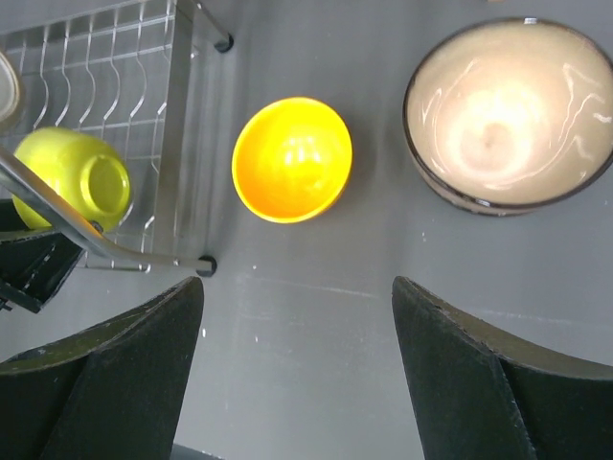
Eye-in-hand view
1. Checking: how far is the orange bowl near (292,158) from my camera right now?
0.36 meters
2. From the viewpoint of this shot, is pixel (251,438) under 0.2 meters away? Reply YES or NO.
NO
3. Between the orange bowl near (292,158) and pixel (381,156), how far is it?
0.09 meters
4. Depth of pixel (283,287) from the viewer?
0.37 meters
